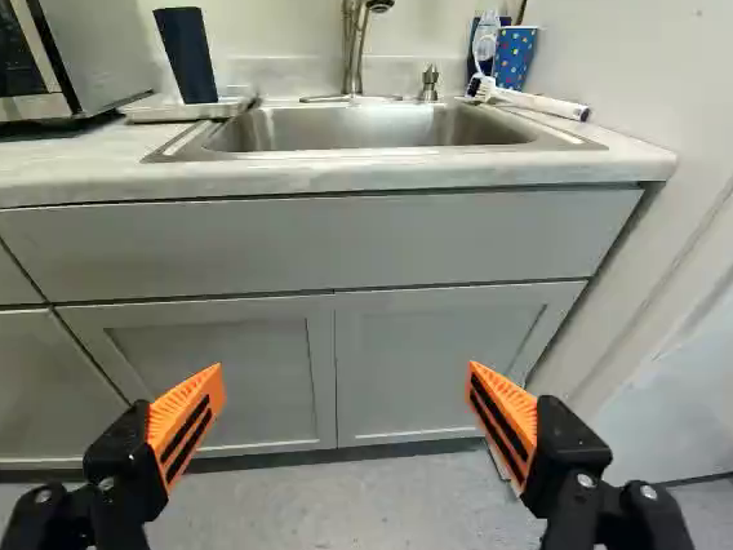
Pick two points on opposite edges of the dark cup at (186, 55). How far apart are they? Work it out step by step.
True size ≈ 7.6 cm
Opposite edges: (169, 59), (208, 51)
Size in the image = √((208 - 169)² + (59 - 51)²) = 40 px
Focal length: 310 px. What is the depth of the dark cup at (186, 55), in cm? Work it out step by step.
Distance from the camera = focal length × true size / size in the image = 310 × 7.6 / 40 = 58.9 cm
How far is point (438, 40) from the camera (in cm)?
79.3
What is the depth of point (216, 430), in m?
0.786
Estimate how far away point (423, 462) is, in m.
0.928
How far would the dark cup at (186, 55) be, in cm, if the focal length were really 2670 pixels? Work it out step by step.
Distance from the camera = focal length × true size / size in the image = 2670 × 7.6 / 40 = 507.3 cm
